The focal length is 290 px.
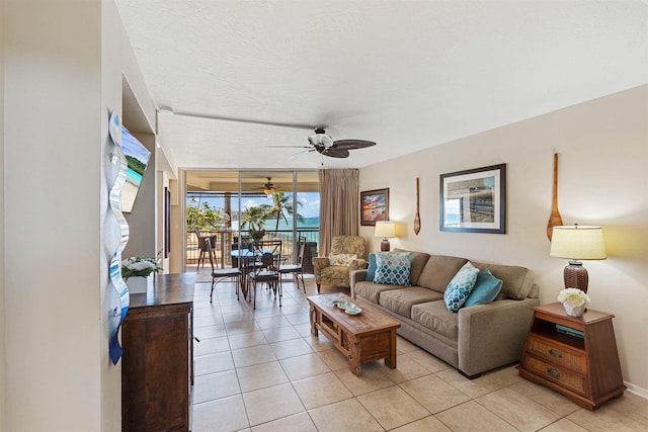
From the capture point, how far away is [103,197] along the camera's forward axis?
3.79 feet

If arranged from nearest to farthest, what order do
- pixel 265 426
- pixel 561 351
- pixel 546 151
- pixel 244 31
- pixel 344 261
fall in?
pixel 244 31 → pixel 265 426 → pixel 561 351 → pixel 546 151 → pixel 344 261

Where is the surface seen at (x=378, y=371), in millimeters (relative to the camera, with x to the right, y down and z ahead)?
(494, 1423, 2617)

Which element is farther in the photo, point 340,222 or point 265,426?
point 340,222

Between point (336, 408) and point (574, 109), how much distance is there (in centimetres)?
329

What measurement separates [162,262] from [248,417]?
2.65m

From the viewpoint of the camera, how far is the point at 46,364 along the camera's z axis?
1.08 metres

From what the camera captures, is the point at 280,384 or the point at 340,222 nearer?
the point at 280,384

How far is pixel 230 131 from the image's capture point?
11.2ft

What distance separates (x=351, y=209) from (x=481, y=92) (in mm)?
3889

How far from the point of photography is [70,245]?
109 cm

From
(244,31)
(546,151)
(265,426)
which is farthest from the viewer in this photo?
(546,151)

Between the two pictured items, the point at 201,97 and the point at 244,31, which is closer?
the point at 244,31

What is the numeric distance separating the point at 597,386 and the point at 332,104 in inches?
120

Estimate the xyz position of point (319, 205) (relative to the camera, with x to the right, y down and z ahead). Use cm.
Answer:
(-10, -22, 615)

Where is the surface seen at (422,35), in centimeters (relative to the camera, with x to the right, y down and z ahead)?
(56, -101, 161)

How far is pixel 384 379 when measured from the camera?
248 cm

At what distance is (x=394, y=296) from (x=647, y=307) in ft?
6.79

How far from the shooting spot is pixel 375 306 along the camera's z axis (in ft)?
12.2

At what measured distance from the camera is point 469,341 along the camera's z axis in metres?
2.46

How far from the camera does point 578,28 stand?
1.57 meters

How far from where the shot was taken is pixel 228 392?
2291 mm

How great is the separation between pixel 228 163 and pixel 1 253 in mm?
4741
